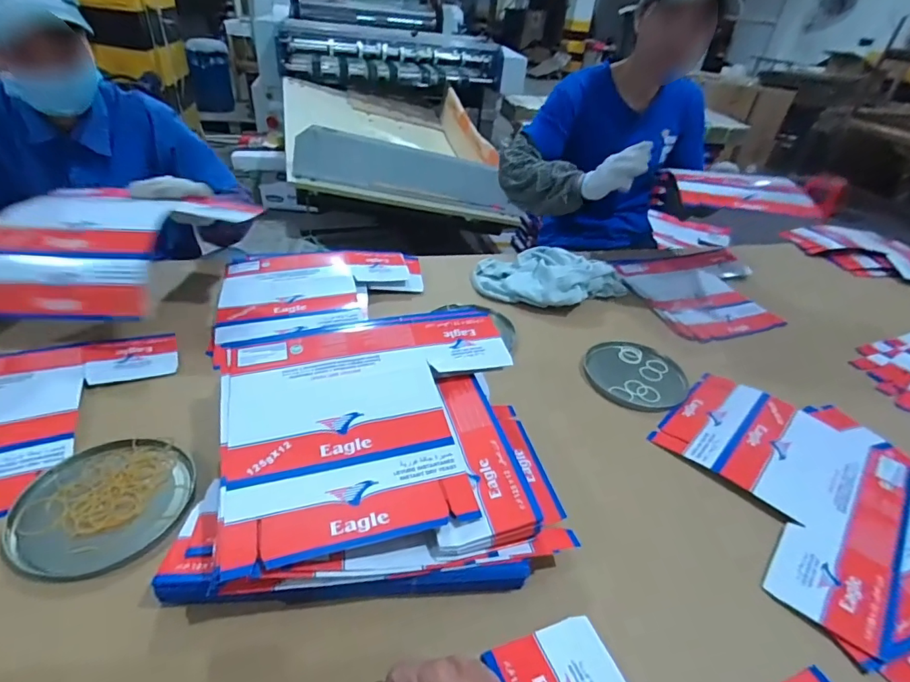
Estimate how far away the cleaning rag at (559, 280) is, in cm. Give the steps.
Edge pixels: (470, 277), (619, 277)
Physical span: about 31.2 cm
Span in the image = 619 - 470 = 149 px
Focal length: about 470 px
Distance from the camera = focal length * physical span / span in the image = 470 * 31.2 / 149 = 98.4 cm
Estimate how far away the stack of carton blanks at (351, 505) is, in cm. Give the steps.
Edge pixels: (156, 572), (579, 544)
Physical span: about 50.8 cm
Span in the image = sqrt((579 - 156)^2 + (572 - 544)^2) = 424 px
Distance from the camera = focal length * physical span / span in the image = 470 * 50.8 / 424 = 56.3 cm
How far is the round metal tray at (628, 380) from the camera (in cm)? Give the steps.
Edge pixels: (582, 359), (688, 394)
Physical span: about 19.0 cm
Span in the image = sqrt((688 - 582)^2 + (394 - 359)^2) = 112 px
Distance from the camera = focal length * physical span / span in the image = 470 * 19.0 / 112 = 79.7 cm
